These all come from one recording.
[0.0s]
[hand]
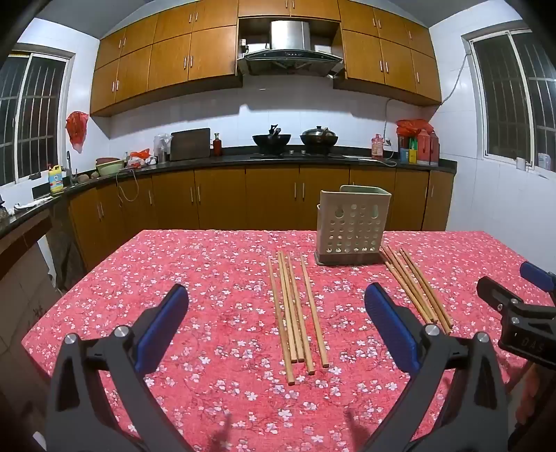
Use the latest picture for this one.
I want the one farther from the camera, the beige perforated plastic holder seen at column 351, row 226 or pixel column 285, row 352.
beige perforated plastic holder seen at column 351, row 226
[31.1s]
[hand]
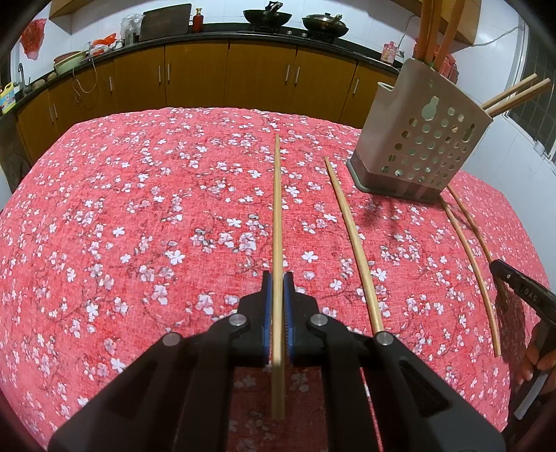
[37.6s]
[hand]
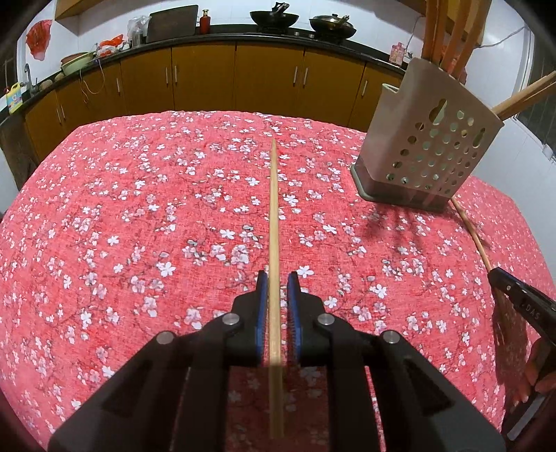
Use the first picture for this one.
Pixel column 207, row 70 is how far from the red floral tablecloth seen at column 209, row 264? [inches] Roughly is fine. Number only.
66
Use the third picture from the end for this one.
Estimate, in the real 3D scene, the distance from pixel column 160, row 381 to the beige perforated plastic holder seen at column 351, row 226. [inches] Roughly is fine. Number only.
14
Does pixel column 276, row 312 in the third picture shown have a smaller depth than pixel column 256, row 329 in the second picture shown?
no
